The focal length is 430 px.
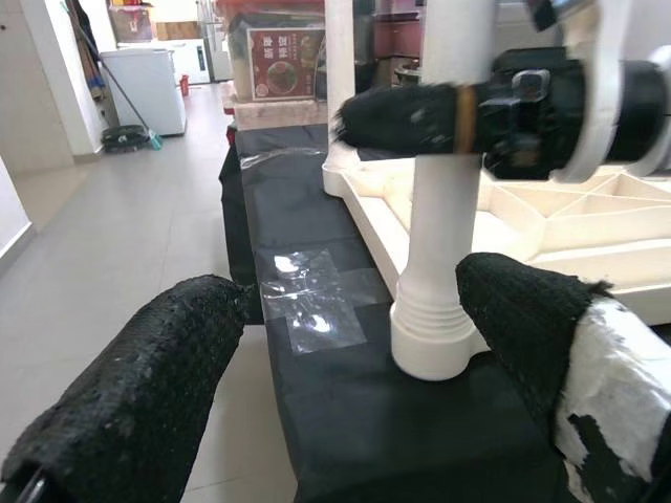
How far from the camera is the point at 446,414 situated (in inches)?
10.07

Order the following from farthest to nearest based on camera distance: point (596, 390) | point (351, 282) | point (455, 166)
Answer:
point (351, 282), point (455, 166), point (596, 390)

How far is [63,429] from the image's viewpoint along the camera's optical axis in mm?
55

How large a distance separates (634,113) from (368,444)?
21.2 cm

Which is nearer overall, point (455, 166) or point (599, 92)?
point (599, 92)

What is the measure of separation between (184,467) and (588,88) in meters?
0.213

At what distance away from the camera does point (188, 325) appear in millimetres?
77

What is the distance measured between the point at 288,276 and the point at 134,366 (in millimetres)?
339

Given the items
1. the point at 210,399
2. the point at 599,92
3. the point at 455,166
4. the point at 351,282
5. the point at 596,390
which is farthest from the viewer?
the point at 351,282

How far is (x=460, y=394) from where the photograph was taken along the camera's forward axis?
0.268m

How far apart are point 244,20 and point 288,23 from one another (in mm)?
121

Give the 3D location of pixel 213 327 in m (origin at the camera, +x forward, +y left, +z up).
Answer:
(0.086, 0.026, -0.015)

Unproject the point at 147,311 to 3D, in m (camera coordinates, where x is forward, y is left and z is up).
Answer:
(0.076, 0.034, -0.011)

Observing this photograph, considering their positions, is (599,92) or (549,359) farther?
(599,92)

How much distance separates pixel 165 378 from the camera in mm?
67

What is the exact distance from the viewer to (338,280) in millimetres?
393

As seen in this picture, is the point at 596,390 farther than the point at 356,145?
No

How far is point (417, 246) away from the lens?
0.261 m

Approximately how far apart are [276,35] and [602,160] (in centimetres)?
116.7

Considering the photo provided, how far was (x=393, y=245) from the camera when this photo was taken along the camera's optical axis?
38.9 cm

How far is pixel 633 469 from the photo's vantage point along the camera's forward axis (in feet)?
0.195

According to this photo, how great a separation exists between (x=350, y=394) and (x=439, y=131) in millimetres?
169

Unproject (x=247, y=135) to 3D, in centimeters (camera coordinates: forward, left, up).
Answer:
(89.2, 19.3, 24.5)
